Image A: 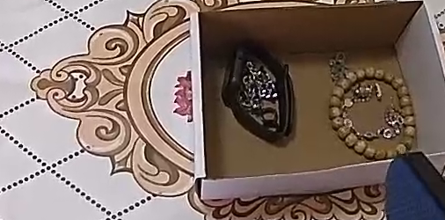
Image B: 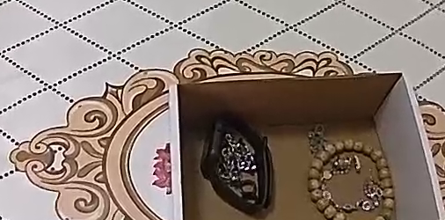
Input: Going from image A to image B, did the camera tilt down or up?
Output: up
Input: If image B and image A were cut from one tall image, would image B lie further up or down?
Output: up
